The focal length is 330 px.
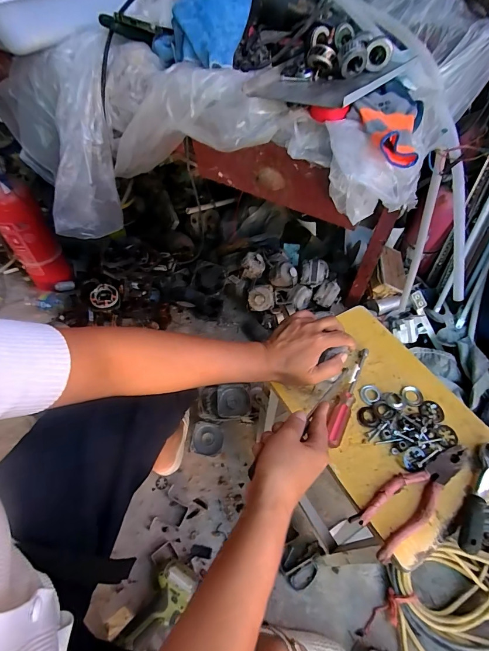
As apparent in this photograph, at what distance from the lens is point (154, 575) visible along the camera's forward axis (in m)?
0.707

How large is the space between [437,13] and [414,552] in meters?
0.826

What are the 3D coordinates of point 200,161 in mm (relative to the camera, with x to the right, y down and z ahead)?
(-84, -316, 641)

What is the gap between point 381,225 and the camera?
0.875 meters

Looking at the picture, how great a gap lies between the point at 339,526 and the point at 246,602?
619mm

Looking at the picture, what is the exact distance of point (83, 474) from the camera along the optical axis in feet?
1.401

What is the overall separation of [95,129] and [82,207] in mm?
147

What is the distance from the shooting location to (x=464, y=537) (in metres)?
0.390

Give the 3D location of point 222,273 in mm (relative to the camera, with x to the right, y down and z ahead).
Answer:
(-74, -176, 1131)

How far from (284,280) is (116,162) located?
58.1 cm

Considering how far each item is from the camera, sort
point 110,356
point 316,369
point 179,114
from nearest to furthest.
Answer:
point 110,356 < point 316,369 < point 179,114

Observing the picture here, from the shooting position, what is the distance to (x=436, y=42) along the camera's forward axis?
0.563m

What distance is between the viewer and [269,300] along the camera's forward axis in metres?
1.058

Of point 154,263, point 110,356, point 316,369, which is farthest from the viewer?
point 154,263

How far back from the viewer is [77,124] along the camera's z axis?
61.7cm

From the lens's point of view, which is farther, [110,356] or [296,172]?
[296,172]

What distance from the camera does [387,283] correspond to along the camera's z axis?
1.024 metres

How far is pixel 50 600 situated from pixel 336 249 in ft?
3.768

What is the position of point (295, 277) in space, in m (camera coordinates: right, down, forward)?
(0.165, -0.154, 1.074)

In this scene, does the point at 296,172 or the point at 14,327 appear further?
the point at 296,172

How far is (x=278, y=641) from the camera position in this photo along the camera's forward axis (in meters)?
0.612

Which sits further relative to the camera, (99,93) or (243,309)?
(243,309)

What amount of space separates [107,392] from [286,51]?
59.2 centimetres
